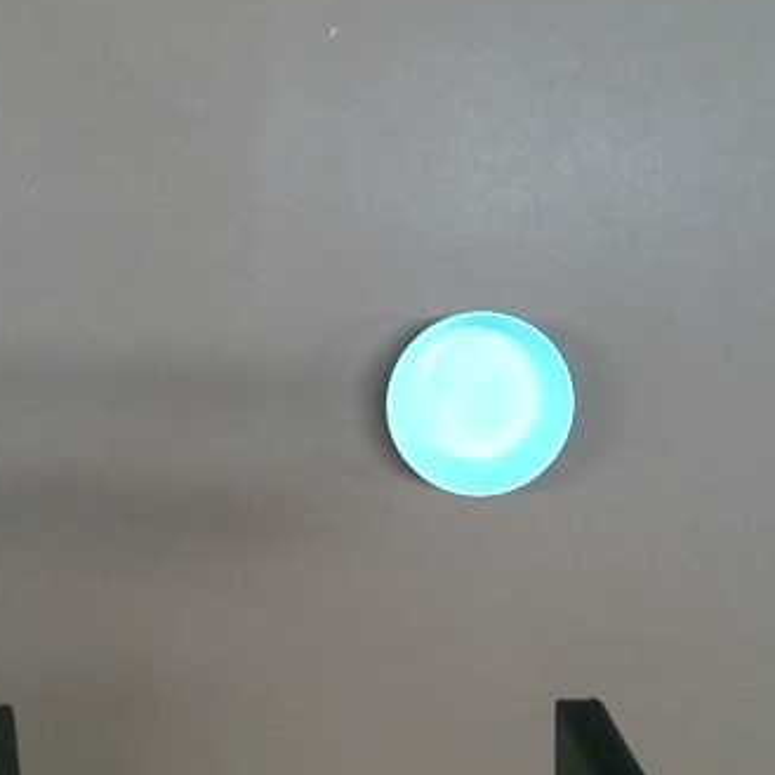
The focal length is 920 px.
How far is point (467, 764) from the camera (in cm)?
68.2
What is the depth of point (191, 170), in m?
0.62
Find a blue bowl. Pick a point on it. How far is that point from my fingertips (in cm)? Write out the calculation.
Where the fingertips would meet: at (287, 717), depth ≈ 16.4 cm
Blue bowl: at (479, 403), depth ≈ 62.7 cm
Forward = object depth - fingertip depth = 62.7 - 16.4 = 46.3 cm
Right of the fingertips ≈ 10.1 cm
Down from the fingertips ≈ -4.7 cm
Total distance = √(forward² + right² + down²) = √(46.3² + 10.1² + (-4.7)²) = 47.6 cm
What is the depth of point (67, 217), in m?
0.63
